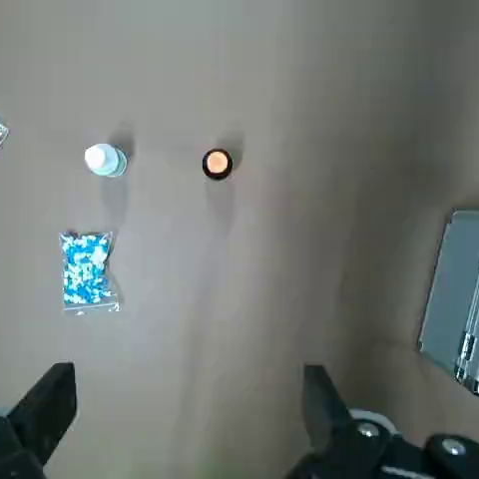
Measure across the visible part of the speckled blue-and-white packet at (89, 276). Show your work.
Real span ≈ 12.4 cm
Edges: (87, 234), (91, 307)
Span in pixels = √((91 − 87)² + (307 − 234)²) = 73 px
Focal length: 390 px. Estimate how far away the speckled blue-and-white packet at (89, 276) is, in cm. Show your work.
Depth = focal length × real span ÷ span in pixels = 390 × 12.4 ÷ 73 = 66.2 cm
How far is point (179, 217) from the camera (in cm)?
64.2
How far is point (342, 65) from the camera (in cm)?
61.0
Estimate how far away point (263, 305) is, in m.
0.659
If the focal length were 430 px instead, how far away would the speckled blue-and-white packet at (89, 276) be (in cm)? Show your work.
Depth = focal length × real span ÷ span in pixels = 430 × 12.4 ÷ 73 = 73.0 cm
